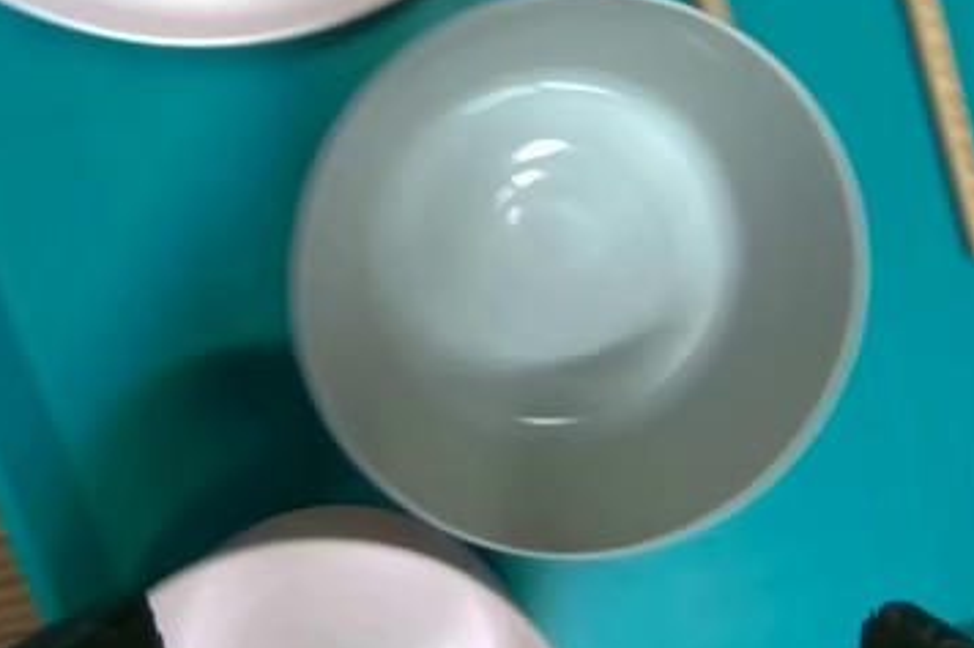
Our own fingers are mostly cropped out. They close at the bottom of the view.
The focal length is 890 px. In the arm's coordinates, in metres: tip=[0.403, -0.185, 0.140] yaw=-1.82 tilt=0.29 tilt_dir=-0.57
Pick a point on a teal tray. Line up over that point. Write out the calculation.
Teal tray: pixel (77, 162)
Going straight down, the gripper lands at: (462, 359)
Error right in the picture: about -0.094 m
Error up in the picture: about 0.050 m
Picture right, in the arm's axes = (cos(yaw), sin(yaw)) = (cos(-1.82), sin(-1.82)) = (-0.247, -0.969)
Picture up, in the arm's axes = (-sin(yaw), cos(yaw)) = (0.969, -0.247)
Move = error right * picture right + error up * picture up = -0.094 * (-0.247, -0.969) + 0.050 * (0.969, -0.247) = (0.072, 0.079) m
Goal = tip + move = (0.403, -0.185) + (0.072, 0.079) = (0.475, -0.106) m
Length of the move = sqrt(0.072^2 + 0.079^2) = 0.107 m
Lined up already (within 0.02 m)? 0.107 >= 0.02, so no
